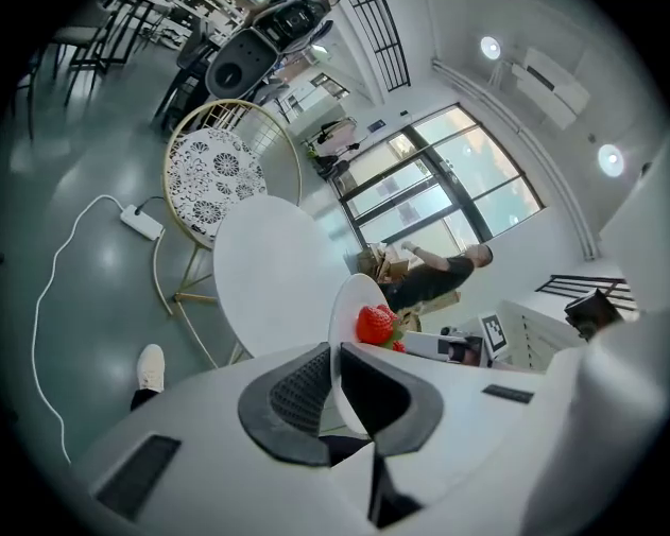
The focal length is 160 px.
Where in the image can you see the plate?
(344, 314)

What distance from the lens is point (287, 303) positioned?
298 mm

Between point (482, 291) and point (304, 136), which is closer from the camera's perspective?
point (482, 291)

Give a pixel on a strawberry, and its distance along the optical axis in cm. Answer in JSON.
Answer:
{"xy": [377, 323], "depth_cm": 14.9}

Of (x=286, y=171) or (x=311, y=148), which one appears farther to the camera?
(x=311, y=148)

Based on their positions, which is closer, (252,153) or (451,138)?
(252,153)

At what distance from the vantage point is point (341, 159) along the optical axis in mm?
3757

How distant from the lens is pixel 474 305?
8.480ft

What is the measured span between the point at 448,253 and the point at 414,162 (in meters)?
2.375

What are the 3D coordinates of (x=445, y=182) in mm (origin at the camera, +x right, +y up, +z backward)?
(2571, 2004, -3045)

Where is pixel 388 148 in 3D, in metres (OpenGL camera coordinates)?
(1.442, 3.268, -3.652)

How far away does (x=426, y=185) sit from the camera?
3265mm

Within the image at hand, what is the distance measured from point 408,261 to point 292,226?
2848 mm

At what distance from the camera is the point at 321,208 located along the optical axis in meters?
3.016

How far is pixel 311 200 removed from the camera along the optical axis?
2.823 meters

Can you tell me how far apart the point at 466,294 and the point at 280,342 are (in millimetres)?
3646

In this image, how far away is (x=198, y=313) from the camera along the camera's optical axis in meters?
0.625

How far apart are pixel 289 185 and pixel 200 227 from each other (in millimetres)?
2482

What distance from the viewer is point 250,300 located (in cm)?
22.9
